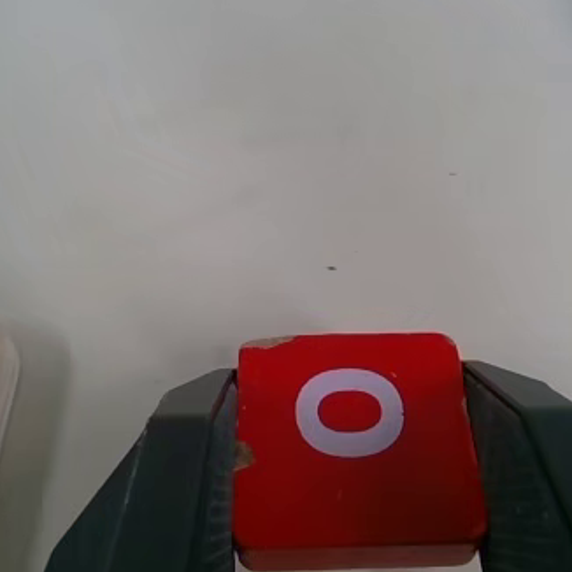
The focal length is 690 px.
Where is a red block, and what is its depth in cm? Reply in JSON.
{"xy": [355, 476], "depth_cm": 9.0}
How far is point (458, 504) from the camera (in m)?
0.087
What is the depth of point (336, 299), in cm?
13.0
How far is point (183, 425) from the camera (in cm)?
7.9
